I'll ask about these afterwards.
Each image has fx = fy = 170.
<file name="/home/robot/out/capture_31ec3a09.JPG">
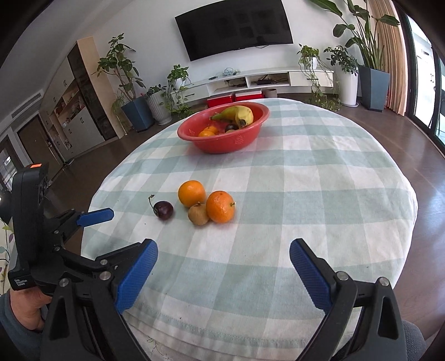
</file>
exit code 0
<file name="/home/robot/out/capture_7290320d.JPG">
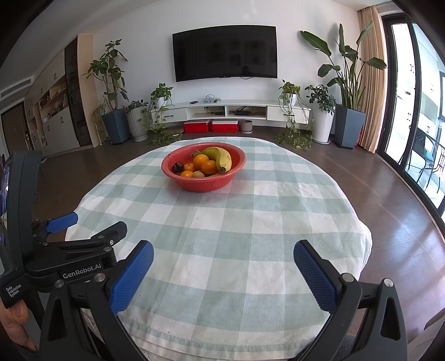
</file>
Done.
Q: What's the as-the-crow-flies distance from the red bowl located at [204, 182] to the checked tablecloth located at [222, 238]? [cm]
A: distance from the red bowl located at [204, 182] to the checked tablecloth located at [222, 238] is roughly 12 centimeters
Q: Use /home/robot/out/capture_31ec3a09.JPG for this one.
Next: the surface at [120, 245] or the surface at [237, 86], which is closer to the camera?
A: Of the surface at [120, 245] and the surface at [237, 86], the shallower in depth is the surface at [120, 245].
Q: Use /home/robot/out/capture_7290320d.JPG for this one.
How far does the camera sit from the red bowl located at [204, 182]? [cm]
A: The camera sees the red bowl located at [204, 182] at a depth of 33 centimeters.
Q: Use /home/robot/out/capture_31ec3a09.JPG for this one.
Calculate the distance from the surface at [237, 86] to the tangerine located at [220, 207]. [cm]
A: Measured in 3D, the distance from the surface at [237, 86] to the tangerine located at [220, 207] is 217 centimeters.
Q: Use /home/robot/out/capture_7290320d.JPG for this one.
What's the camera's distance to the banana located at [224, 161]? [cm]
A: The distance between the lens and the banana located at [224, 161] is 32 centimeters.
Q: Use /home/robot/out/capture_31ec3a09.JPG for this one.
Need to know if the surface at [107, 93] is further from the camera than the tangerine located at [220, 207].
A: yes
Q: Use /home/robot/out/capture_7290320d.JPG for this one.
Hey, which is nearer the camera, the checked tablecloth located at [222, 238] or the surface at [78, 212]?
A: Measured from the camera, the closer of the checked tablecloth located at [222, 238] and the surface at [78, 212] is the checked tablecloth located at [222, 238].
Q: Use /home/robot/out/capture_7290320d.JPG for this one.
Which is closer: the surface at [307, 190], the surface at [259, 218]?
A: Checking the surface at [307, 190] against the surface at [259, 218], the one with less depth is the surface at [259, 218].
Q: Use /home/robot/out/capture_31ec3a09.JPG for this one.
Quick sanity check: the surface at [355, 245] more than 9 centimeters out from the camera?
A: yes
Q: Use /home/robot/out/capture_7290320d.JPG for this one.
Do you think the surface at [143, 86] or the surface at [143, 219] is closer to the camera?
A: Between the surface at [143, 86] and the surface at [143, 219], the one more in the foreground is the surface at [143, 219].
